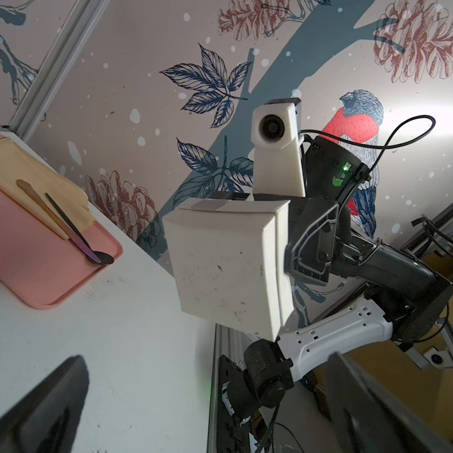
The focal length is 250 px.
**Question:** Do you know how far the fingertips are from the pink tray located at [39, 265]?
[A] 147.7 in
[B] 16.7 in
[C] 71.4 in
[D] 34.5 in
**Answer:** B

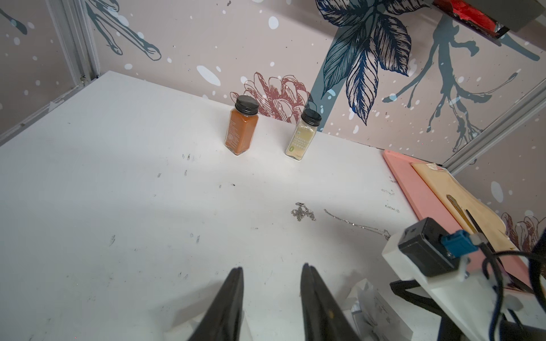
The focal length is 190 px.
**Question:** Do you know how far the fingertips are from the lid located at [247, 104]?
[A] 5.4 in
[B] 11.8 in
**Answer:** B

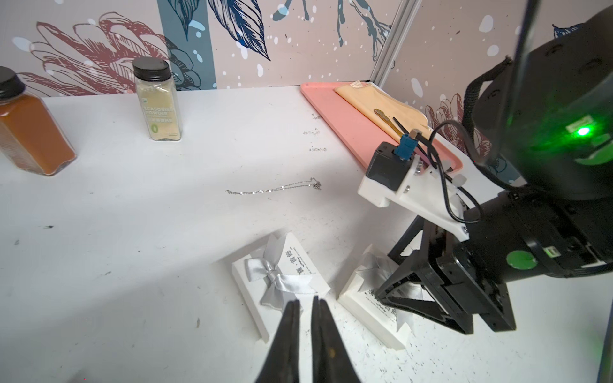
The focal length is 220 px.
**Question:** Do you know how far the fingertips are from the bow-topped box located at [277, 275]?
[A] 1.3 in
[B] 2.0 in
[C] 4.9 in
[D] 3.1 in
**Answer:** C

